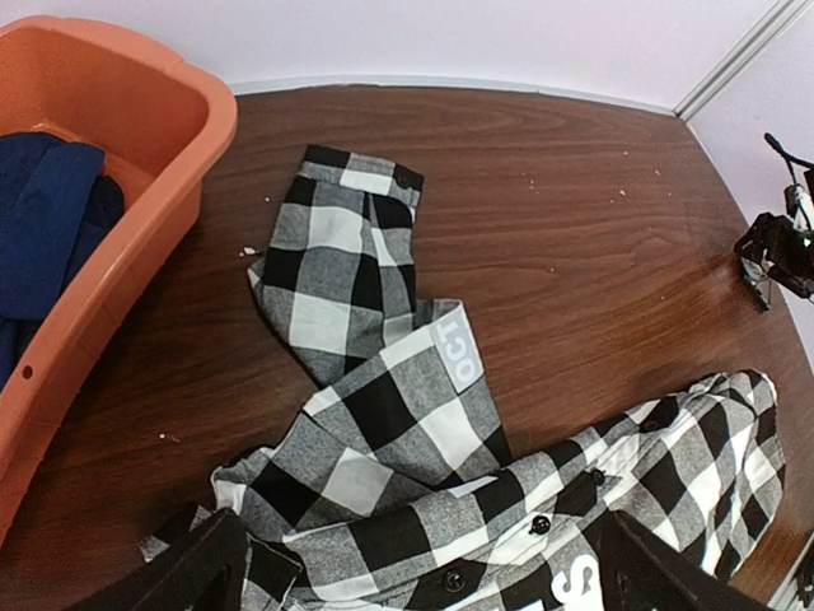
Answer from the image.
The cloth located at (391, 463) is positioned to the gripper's left.
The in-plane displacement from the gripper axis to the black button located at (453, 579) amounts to 17 millimetres to the right and 130 millimetres down.
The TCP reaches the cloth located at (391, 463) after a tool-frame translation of 19 millimetres to the left, 97 millimetres down and 130 millimetres forward.
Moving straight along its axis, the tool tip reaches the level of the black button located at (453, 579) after 67 millimetres.
